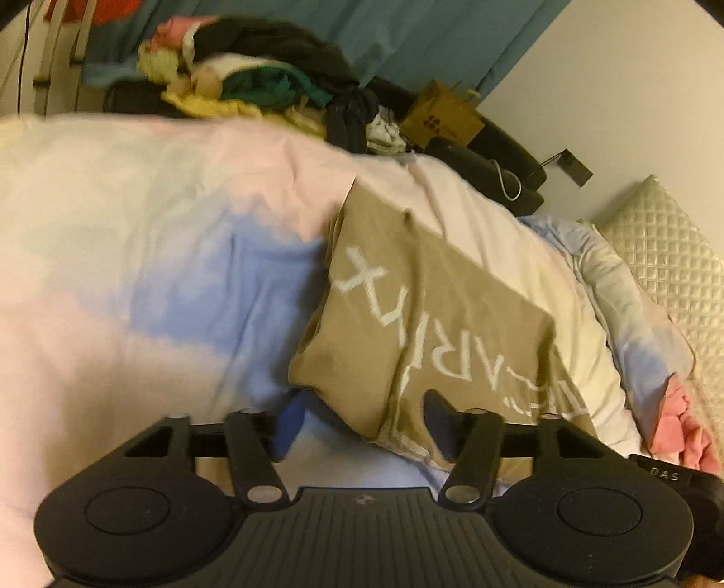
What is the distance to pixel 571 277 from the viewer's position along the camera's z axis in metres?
0.626

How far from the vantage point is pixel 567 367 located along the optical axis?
1.204ft

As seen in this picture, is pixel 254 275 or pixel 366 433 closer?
pixel 366 433

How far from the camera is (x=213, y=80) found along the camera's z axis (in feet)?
2.014

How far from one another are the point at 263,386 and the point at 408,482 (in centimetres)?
9.7

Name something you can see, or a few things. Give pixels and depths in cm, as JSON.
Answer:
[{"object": "pastel duvet", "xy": [159, 281], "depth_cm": 16.0}]

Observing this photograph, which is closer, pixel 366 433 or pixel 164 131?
pixel 366 433

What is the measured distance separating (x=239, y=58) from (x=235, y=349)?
0.817 metres

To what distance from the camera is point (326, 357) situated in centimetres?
15.4

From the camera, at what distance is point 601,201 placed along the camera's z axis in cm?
107.7

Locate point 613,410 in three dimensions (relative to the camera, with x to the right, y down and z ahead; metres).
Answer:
(0.395, 0.159, 0.413)

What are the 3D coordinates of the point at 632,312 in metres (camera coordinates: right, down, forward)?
(0.597, 0.001, 0.579)

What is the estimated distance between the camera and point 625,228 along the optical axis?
0.923 metres

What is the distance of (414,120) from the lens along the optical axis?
122.2 cm

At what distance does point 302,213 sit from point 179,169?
4.26 inches

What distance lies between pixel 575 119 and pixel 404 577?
166.8 centimetres

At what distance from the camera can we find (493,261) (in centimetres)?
37.7

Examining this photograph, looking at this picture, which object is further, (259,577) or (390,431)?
(390,431)
